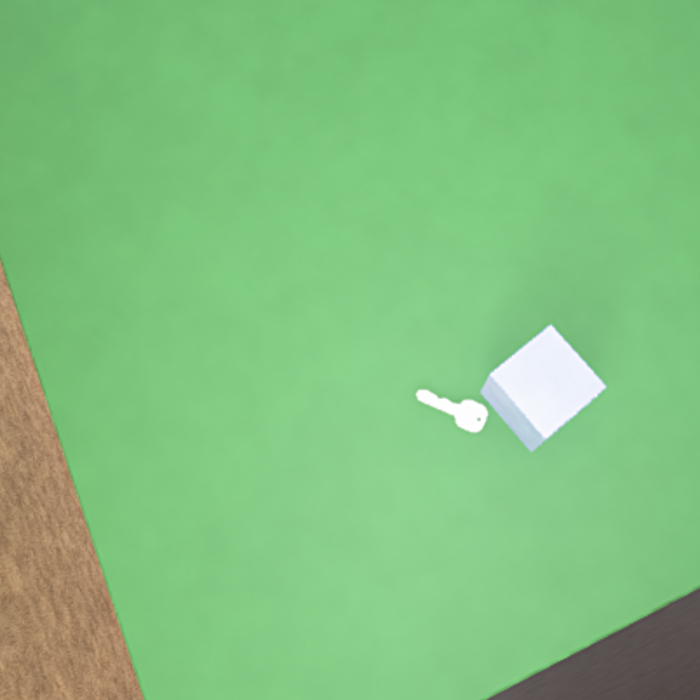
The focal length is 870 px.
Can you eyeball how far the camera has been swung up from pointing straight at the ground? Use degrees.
16
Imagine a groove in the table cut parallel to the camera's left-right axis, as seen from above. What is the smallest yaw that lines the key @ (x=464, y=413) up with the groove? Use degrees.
25
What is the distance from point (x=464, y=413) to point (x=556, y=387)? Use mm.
81
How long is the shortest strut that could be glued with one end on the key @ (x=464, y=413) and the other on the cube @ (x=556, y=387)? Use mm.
6
